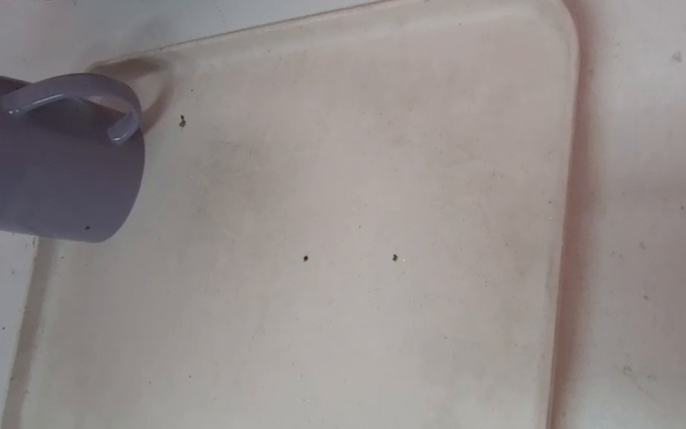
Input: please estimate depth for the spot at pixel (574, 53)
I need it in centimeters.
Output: 17.3
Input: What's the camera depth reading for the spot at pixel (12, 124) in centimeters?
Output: 31.0
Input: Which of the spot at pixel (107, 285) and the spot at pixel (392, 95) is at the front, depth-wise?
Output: spot at pixel (392, 95)
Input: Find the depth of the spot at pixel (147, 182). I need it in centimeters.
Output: 35.3
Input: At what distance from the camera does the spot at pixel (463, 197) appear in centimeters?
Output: 19.9
